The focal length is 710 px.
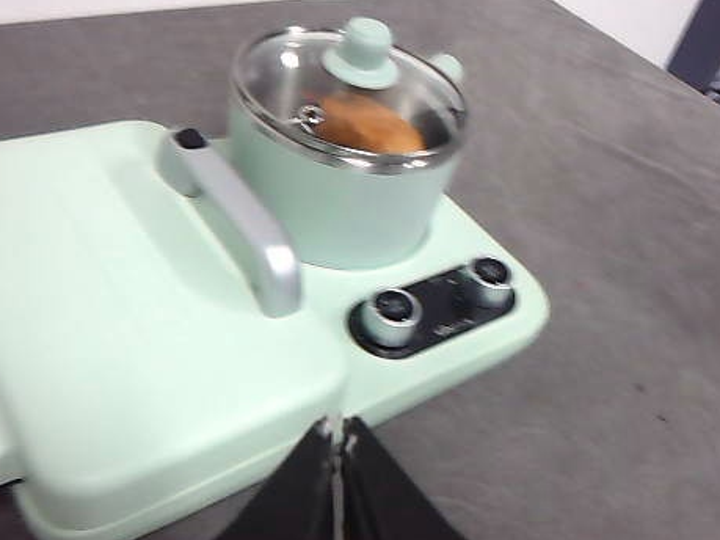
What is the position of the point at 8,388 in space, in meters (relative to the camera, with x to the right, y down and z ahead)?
(-0.158, 0.053, 0.318)

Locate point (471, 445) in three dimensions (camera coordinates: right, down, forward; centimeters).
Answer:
(7.2, 11.3, 46.2)

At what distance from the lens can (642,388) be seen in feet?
1.755

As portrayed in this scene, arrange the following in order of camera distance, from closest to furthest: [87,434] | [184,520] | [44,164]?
[87,434] < [184,520] < [44,164]

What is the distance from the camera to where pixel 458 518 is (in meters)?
0.421

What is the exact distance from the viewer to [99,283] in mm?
371

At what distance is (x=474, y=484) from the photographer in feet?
1.448

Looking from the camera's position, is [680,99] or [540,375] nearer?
[540,375]

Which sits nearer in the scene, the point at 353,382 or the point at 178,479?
the point at 178,479

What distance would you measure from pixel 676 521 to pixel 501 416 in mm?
123

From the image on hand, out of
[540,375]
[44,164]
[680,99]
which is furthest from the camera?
[680,99]

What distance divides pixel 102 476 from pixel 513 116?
0.630 m

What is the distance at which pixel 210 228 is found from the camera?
42.1cm

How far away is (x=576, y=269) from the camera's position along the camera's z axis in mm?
624

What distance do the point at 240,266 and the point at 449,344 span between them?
13.8 cm

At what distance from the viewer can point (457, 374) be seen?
0.441 m

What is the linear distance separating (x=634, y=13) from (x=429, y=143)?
1.169 metres

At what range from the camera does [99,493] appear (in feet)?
0.983

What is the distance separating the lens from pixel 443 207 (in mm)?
544

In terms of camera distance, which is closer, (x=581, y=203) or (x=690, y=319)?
(x=690, y=319)

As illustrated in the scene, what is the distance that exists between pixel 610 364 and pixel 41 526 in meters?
0.407

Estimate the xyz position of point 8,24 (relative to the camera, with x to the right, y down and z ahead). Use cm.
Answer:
(-34.9, -24.4, 70.1)

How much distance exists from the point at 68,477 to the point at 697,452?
0.412 m
